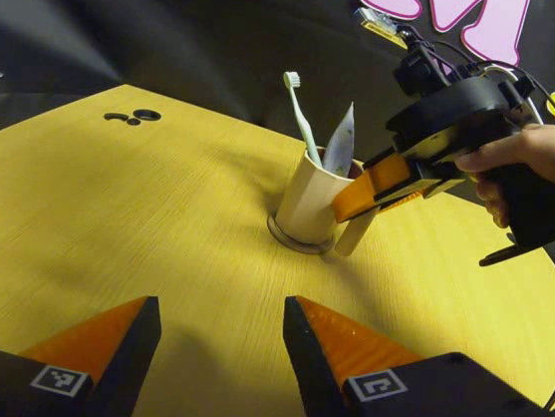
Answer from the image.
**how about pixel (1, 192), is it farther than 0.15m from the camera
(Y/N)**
Y

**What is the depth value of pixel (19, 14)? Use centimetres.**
38.8cm

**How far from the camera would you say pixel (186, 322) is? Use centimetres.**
24.1cm

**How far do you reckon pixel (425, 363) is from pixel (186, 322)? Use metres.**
0.200m

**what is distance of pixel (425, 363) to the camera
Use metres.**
0.090m

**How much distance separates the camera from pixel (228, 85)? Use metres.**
0.626m

